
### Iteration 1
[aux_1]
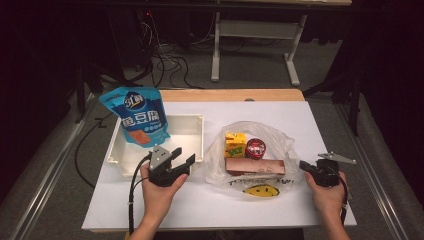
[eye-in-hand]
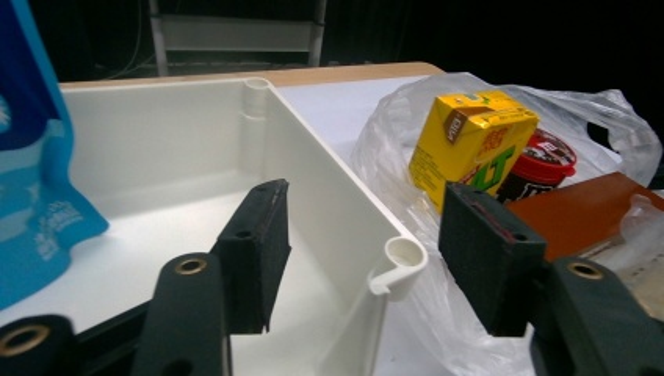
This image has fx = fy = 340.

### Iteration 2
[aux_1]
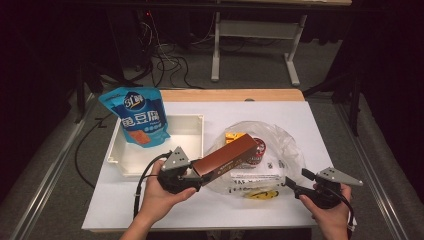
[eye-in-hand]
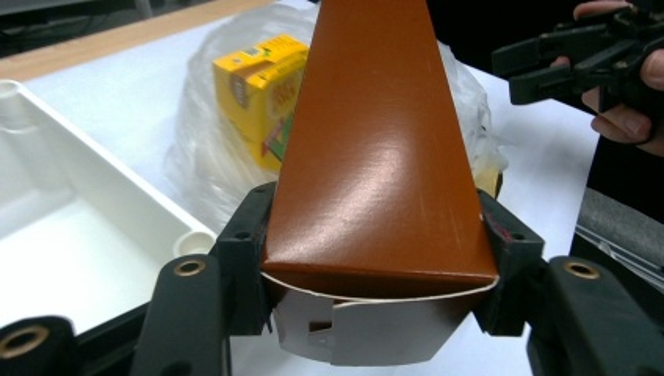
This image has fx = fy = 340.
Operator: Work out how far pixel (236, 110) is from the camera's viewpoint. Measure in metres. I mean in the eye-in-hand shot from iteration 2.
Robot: 0.215 metres.
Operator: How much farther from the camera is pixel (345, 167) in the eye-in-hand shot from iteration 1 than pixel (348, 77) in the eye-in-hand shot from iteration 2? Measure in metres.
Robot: 0.050 metres.
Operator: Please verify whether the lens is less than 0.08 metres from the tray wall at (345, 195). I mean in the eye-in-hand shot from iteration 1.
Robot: No.
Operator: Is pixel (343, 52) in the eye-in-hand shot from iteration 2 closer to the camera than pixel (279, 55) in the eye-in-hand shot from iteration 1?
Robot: Yes.
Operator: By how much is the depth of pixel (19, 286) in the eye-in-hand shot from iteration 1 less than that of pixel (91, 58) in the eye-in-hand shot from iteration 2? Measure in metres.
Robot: 0.223 metres.
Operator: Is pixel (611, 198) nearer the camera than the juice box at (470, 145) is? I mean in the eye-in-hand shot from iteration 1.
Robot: No.
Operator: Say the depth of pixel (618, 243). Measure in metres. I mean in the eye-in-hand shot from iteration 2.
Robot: 1.049 metres.
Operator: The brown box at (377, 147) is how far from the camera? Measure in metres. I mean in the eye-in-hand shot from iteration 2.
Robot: 0.098 metres.
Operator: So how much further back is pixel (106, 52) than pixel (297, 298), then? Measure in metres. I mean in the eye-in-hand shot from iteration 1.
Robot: 1.427 metres.
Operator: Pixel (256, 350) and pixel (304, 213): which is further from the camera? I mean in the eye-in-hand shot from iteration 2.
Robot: Pixel (256, 350).
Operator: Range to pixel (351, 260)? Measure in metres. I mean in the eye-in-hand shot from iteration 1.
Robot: 0.193 metres.
